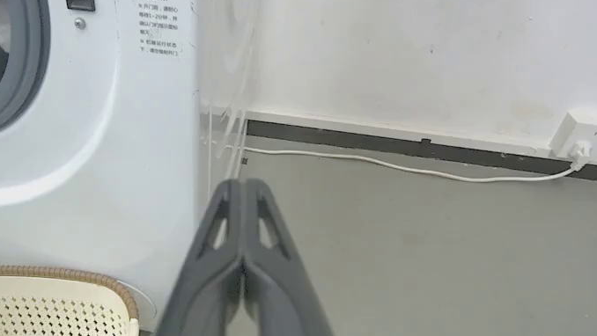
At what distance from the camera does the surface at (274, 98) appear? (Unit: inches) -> Roughly 36.7 in.
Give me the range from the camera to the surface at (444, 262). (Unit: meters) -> Approximately 0.807 m.
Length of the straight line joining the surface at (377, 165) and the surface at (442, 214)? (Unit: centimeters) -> About 16.7 cm, straight-line.
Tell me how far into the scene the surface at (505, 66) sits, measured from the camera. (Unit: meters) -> About 0.891 m.
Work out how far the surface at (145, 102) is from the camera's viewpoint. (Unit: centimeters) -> That's 34.3 cm.
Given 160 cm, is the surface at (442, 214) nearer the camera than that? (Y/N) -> Y
